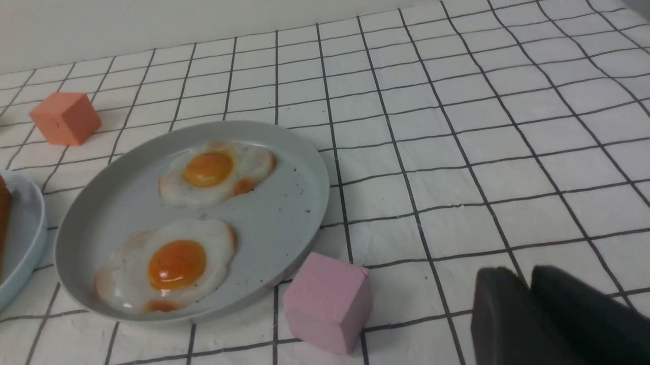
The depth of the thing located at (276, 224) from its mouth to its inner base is 1.7 cm.
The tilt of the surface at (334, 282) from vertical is 88 degrees.
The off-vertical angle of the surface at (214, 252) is 81 degrees.
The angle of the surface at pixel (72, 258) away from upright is 41 degrees.
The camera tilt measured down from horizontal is 42 degrees.
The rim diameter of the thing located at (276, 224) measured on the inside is 17.5 cm.
